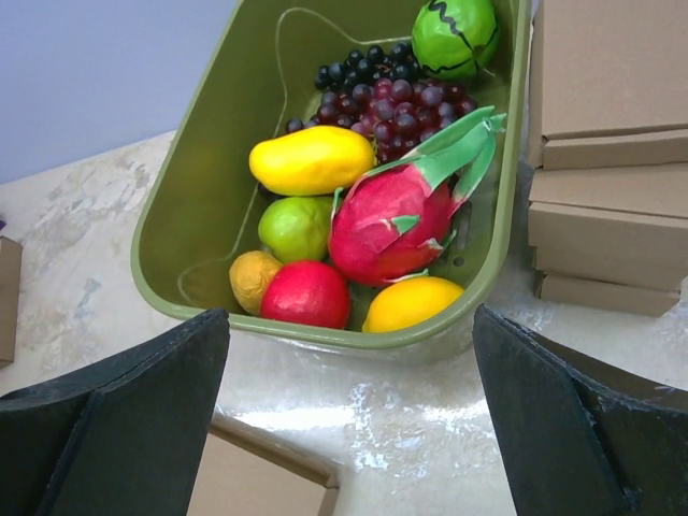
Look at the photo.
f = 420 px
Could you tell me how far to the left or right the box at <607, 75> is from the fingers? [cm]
Close to 14.3 centimetres to the right.
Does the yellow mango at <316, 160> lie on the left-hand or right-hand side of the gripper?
I'd say left.
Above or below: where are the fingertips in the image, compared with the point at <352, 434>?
In the image, the fingertips are above the point at <352, 434>.
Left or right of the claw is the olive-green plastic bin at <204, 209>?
The olive-green plastic bin? left.
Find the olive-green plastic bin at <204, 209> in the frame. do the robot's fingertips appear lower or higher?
In the frame, the robot's fingertips appear lower than the olive-green plastic bin at <204, 209>.
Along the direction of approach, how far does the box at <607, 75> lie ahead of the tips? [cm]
14.7 centimetres from the fingertips.
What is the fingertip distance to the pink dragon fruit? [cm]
I estimate 17.7 centimetres.
